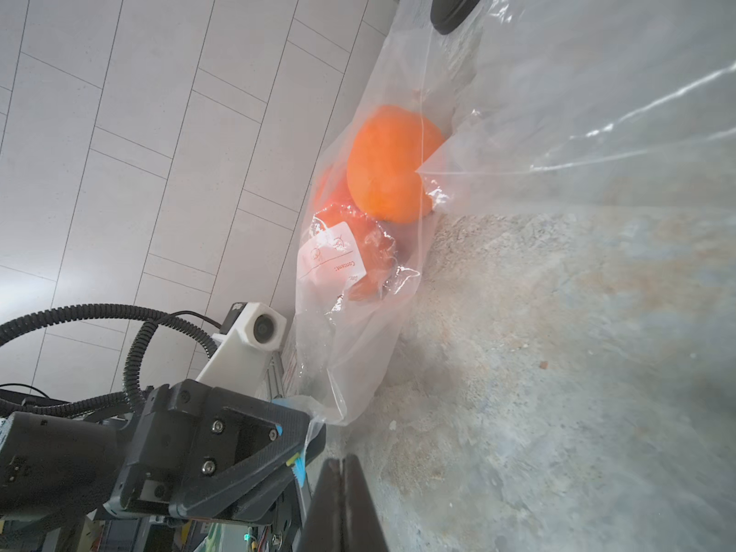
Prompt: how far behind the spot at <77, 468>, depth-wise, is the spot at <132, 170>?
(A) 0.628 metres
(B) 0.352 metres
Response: (B) 0.352 metres

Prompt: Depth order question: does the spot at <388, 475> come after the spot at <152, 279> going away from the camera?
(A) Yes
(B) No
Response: (B) No

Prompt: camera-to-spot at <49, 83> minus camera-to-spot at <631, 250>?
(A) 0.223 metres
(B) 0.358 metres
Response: (B) 0.358 metres

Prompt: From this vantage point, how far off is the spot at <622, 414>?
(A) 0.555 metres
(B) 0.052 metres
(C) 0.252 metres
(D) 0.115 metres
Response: (D) 0.115 metres

